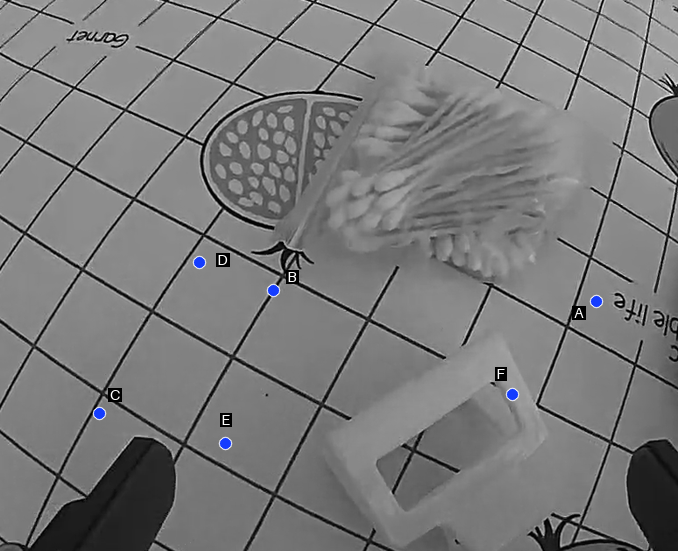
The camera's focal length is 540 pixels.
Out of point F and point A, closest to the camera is point F.
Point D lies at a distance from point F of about 100 millimeters.
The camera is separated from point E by 143 millimeters.
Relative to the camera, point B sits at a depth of 162 millimeters.
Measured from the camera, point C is 143 millimeters away.
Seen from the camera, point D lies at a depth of 163 millimeters.
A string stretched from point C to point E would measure 39 millimeters.
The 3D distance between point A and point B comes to 107 millimeters.
